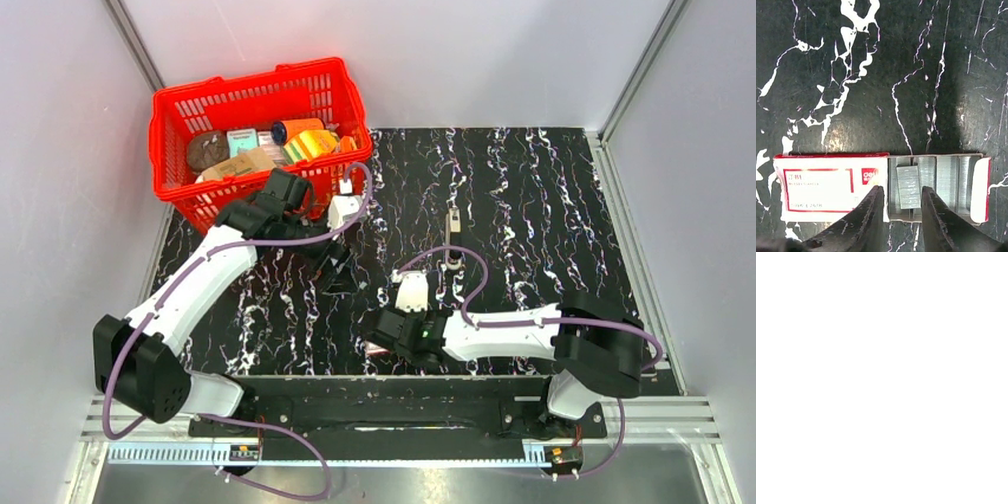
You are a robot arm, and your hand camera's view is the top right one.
(1) how much further forward from fingertips to the flat white-and-red staple box located at x=829, y=185
Give it in centimeters. Return JSON.
Solution: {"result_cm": 1.2}
(2) Is the target, the flat white-and-red staple box located at x=829, y=185, left or right of where the fingers are? Return JSON.
Solution: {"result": "left"}
